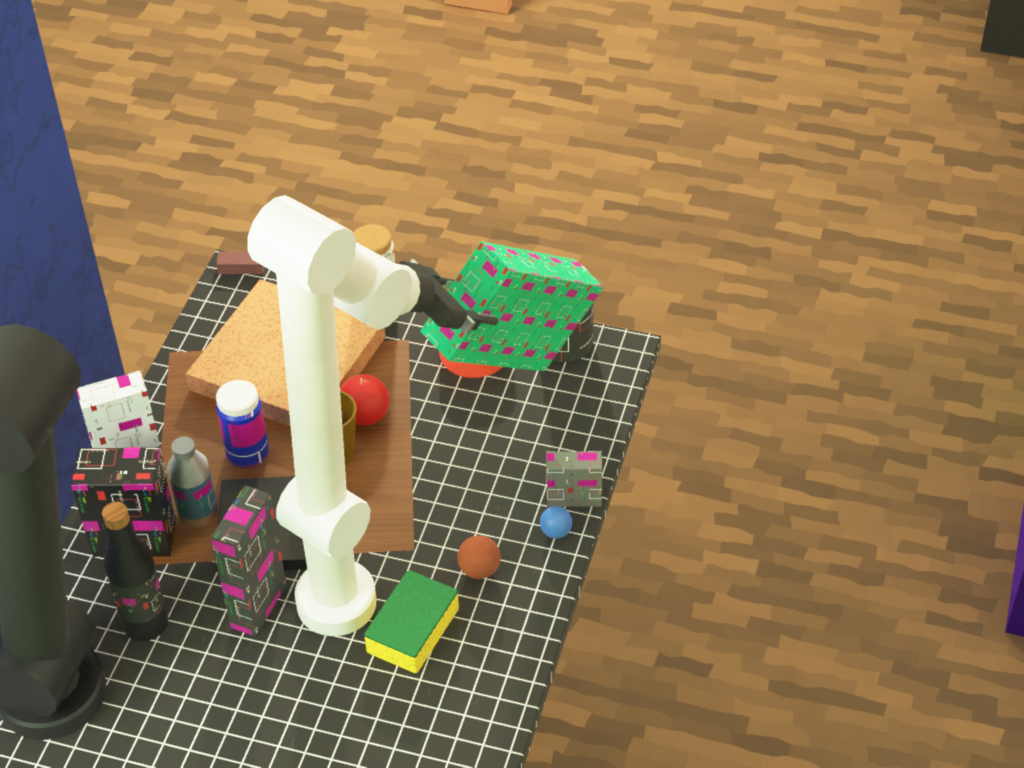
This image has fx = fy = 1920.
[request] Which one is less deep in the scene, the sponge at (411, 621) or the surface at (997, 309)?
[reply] Closer: the sponge at (411, 621)
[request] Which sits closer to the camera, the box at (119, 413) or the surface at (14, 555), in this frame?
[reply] That's the surface at (14, 555).
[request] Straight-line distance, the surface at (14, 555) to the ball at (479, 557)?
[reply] It's about 2 feet.
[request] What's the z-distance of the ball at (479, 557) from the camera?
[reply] About 8 feet.
